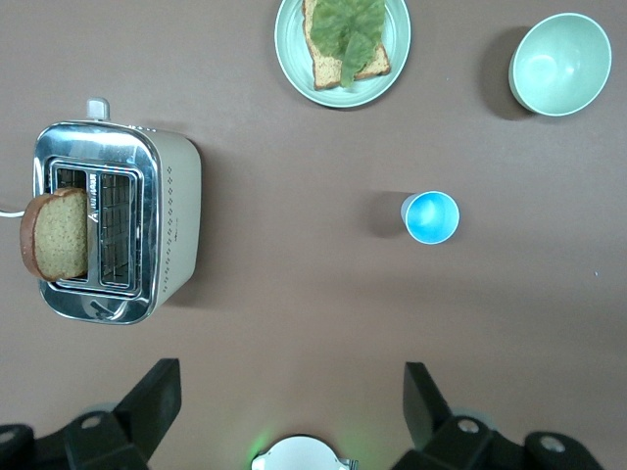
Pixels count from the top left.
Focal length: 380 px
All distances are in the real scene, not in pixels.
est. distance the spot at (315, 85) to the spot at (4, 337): 0.708m
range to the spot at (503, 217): 0.629m
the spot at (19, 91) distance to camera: 0.598m
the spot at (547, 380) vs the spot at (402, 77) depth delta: 0.102m
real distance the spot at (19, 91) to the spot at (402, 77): 0.605m
